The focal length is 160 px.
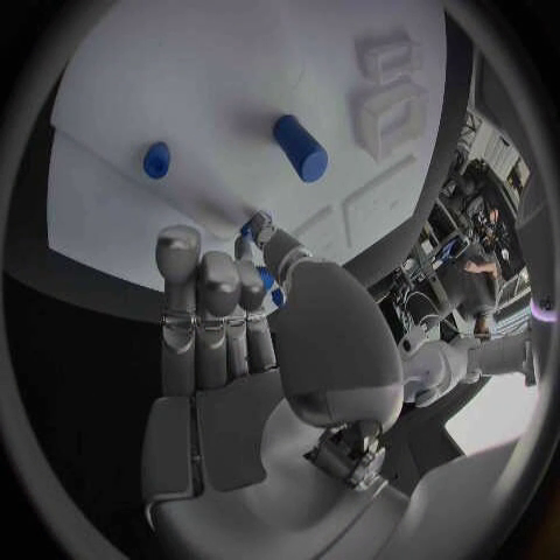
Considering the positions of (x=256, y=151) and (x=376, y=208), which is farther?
(x=376, y=208)

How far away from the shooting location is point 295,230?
0.167 m

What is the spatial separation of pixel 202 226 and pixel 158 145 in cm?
6.6

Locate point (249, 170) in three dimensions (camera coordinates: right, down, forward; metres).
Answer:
(-0.017, -0.058, 0.095)

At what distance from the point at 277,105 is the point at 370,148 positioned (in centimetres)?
8.4

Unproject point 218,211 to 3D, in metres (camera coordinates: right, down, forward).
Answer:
(-0.044, -0.042, 0.114)

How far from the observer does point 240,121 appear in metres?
0.069

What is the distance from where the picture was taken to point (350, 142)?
0.103 m

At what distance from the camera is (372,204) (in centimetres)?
16.7

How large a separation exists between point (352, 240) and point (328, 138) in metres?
0.159

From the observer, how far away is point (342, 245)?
0.743 ft

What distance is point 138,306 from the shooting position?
0.171 m

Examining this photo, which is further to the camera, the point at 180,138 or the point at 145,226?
the point at 145,226

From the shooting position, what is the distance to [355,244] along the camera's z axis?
0.238 metres

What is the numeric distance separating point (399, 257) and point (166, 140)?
24.13 inches

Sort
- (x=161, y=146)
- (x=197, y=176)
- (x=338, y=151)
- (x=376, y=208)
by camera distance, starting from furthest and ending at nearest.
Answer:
(x=376, y=208) → (x=338, y=151) → (x=197, y=176) → (x=161, y=146)

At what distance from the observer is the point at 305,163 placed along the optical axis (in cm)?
6.0

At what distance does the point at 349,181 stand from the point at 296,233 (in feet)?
0.239

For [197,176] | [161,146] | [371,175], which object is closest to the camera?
[161,146]

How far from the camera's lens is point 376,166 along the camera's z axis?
12.9 centimetres

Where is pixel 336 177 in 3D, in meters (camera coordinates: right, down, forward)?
(0.058, -0.076, 0.128)

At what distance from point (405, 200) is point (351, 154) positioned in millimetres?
154
